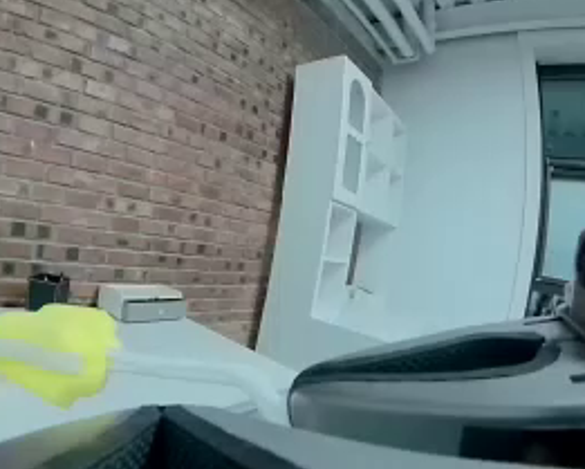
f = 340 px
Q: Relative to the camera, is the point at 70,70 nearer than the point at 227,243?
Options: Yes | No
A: Yes
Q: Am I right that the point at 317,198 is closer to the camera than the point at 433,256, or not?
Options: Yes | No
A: Yes
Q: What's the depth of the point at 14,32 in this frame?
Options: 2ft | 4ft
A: 2ft
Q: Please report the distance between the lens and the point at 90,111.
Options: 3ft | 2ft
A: 3ft
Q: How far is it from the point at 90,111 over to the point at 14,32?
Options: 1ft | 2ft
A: 1ft
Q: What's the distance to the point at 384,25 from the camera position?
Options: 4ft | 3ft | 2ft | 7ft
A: 7ft
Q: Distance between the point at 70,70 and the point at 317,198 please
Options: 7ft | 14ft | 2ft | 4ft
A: 4ft
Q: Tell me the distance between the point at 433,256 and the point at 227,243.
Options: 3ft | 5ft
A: 5ft
